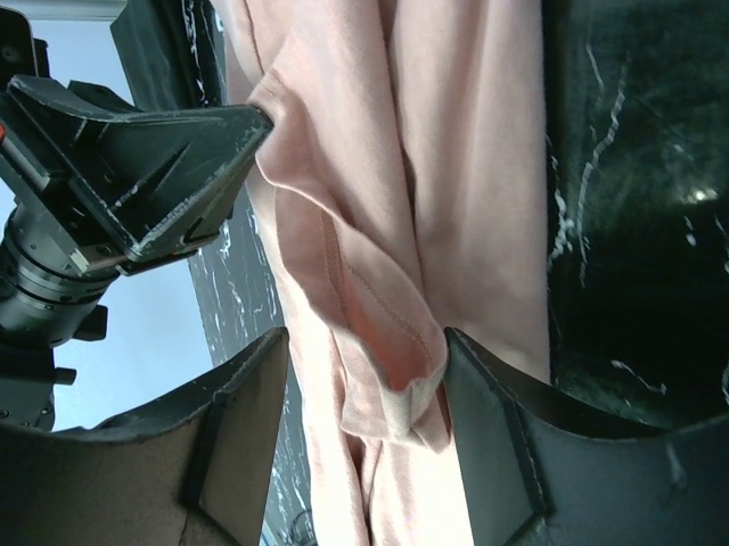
**How much distance separates the camera from the spot at pixel [553, 294]? [mm] No need to be exact.**
126

**How much distance separates the camera from the spot at pixel [357, 332]? [mm] No need to be exact.**
170

**How much distance separates the camera from the spot at pixel [481, 171]? [mm] No need to be exact.**
123

**How much distance separates the camera from the spot at pixel [210, 437]? [mm] No need to be exact.**
77

**How much distance separates the camera from the spot at pixel [456, 489]? [mm] No need to be exact.**
185

